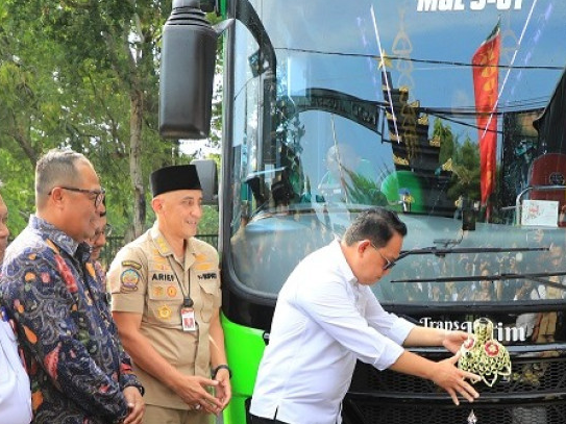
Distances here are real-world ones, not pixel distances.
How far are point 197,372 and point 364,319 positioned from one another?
3.33 ft

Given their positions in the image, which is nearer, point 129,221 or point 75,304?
point 75,304

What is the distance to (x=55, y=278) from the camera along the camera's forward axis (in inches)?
155

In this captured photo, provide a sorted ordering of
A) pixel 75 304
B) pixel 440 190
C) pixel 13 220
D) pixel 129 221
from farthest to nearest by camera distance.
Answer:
1. pixel 13 220
2. pixel 129 221
3. pixel 440 190
4. pixel 75 304

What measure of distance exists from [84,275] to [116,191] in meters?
20.2

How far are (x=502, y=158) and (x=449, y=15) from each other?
2.25 feet

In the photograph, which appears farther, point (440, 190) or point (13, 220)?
point (13, 220)

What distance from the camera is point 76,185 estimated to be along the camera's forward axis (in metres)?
4.15

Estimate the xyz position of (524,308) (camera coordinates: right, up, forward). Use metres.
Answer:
(1.00, -0.40, 4.70)

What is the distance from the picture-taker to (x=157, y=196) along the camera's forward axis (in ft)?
17.4

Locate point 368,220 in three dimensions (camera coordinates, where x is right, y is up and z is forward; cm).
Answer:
(34, -3, 450)

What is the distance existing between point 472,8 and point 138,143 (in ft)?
42.3

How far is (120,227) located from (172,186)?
40703mm

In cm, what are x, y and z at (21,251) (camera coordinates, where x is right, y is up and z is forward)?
(-88, -14, 395)

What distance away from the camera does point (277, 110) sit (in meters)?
5.21

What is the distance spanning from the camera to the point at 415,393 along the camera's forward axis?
4.78 m

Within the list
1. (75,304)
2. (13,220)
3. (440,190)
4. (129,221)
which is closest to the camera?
(75,304)

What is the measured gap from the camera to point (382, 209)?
4781 millimetres

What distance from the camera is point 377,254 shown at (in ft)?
14.7

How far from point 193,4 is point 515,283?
1.92m

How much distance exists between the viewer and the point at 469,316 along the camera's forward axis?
15.6 feet

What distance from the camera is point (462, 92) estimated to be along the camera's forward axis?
4.98 m
